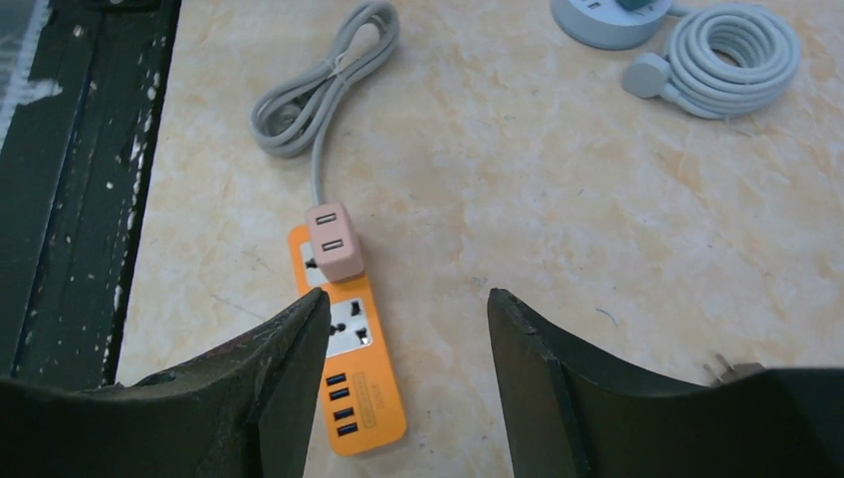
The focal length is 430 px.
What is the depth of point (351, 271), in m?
0.276
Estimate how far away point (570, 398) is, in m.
0.077
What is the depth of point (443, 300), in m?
0.326
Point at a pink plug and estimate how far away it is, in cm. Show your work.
Pixel: (335, 243)
Edges: (325, 205), (344, 280)
Span in the image = sqrt((344 - 325)^2 + (280 - 205)^2) = 77 px
Actual span: about 4.9 cm
Depth = focal length * actual span / span in the image = 430 * 4.9 / 77 = 27.4 cm
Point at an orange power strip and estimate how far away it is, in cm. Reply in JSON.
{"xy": [358, 388], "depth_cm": 27.4}
